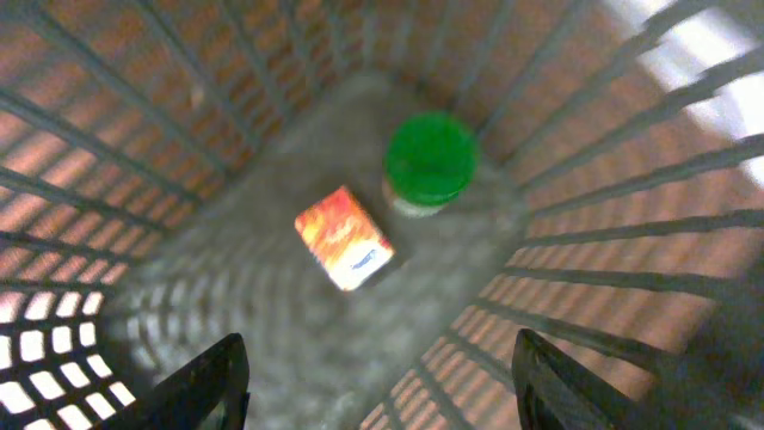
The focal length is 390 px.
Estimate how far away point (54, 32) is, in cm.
16.0
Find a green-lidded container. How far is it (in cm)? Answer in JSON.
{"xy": [431, 163], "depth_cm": 28.6}
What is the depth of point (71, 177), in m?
0.220
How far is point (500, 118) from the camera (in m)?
0.307
